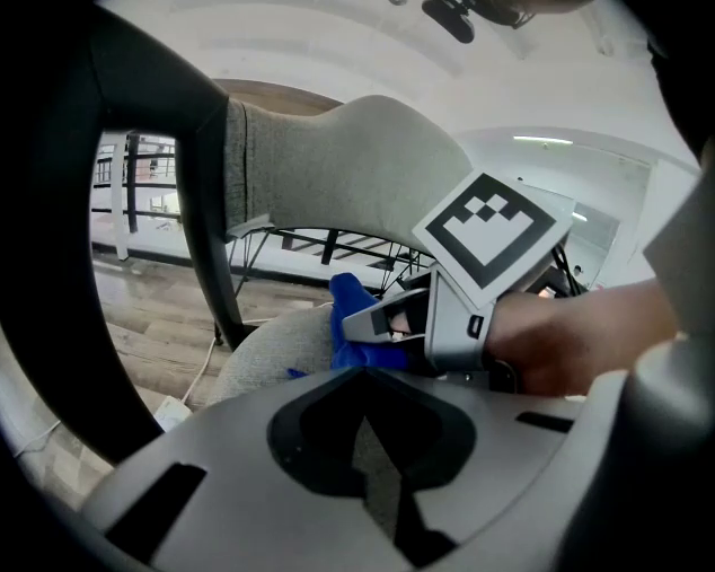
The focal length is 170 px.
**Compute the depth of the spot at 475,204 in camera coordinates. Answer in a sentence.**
It's about 9.4 cm away.

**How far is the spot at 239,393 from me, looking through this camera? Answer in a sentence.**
It's about 9.8 cm away.

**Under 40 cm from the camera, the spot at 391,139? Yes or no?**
yes

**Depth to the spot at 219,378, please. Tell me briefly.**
Looks like 10.7 cm.

